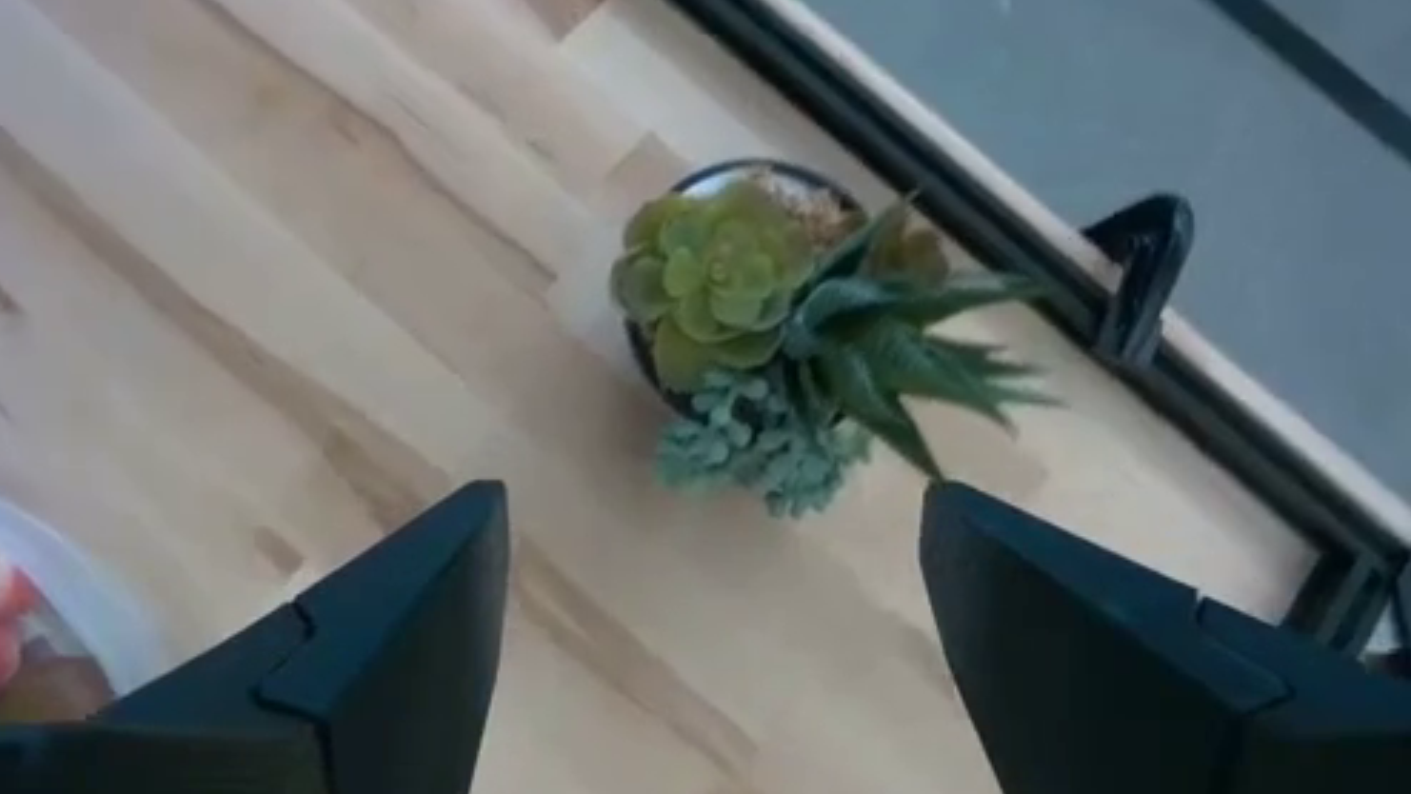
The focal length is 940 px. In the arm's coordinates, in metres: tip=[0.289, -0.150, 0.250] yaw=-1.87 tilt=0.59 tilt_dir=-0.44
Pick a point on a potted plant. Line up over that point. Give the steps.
Potted plant: at (801, 335)
Where the gripper would land: (619, 555)
Offset right in the image ~ 0.053 m
Offset up in the image ~ 0.067 m
Image right, in the arm's axes = (cos(yaw), sin(yaw)) = (cos(-1.87), sin(-1.87)) = (-0.295, -0.956)
Image up, in the arm's axes = (-sin(yaw), cos(yaw)) = (0.956, -0.295)
Move = offset right * image right + offset up * image up = 0.053 * (-0.295, -0.956) + 0.067 * (0.956, -0.295) = (0.048, -0.070) m
Target = tip + move = (0.289, -0.150) + (0.048, -0.070) = (0.337, -0.220) m
Distance to move = sqrt(0.048**2 + (-0.070)**2) = 0.085 m
Already lined up (within 0.02 m)? 0.085 >= 0.02, so no
